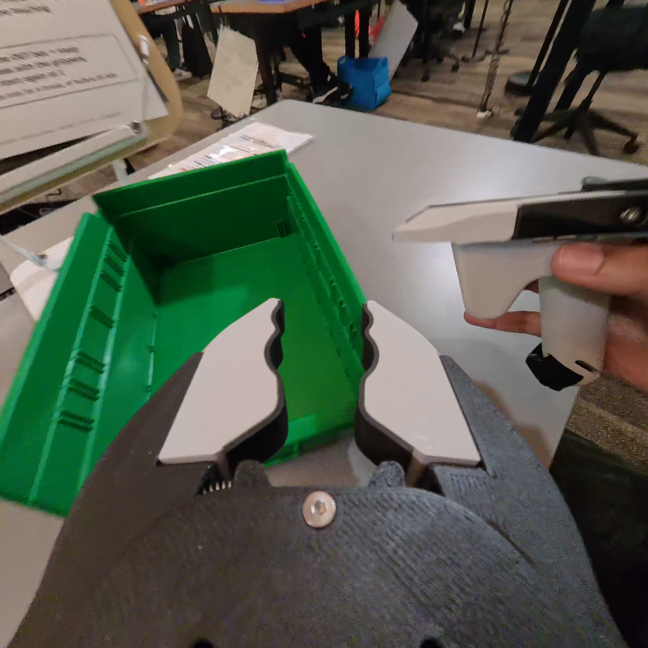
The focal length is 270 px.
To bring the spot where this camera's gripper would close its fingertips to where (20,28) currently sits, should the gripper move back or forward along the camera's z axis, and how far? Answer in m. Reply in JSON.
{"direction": "forward", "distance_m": 0.075}

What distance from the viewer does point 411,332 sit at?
0.340ft

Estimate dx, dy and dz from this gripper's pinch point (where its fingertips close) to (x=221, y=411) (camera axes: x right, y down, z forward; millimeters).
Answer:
(-26, 33, -71)

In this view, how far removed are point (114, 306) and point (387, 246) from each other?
0.30m

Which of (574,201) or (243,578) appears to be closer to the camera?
(243,578)

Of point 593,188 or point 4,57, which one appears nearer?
point 593,188

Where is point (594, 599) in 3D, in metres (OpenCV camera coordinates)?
(0.043, 0.044, 0.043)

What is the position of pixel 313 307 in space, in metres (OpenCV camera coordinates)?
(-0.012, -0.018, 0.299)

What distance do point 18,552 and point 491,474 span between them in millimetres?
320

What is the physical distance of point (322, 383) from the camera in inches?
9.76

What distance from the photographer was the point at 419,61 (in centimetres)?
307.0

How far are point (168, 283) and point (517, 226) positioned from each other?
36.1 centimetres

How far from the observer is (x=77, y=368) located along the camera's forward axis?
0.638 ft

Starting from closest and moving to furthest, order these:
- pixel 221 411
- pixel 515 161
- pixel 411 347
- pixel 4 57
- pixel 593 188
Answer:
pixel 221 411
pixel 411 347
pixel 593 188
pixel 4 57
pixel 515 161

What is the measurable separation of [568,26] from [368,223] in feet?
4.87

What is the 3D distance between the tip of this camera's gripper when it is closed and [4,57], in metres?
0.33

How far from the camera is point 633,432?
0.84 metres

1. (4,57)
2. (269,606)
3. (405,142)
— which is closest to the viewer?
(269,606)

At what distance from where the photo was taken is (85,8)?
9.41 inches

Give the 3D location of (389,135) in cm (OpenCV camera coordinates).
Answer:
(12.8, -36.8, 53.0)

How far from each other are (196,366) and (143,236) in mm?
316

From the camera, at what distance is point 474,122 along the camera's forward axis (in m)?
2.08

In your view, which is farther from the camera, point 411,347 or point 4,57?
point 4,57

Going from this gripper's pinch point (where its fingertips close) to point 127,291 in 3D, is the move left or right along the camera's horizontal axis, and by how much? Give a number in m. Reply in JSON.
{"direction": "left", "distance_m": 0.198}

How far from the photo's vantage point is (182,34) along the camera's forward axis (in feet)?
11.13

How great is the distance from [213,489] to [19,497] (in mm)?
158

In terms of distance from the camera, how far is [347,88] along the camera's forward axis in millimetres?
2385
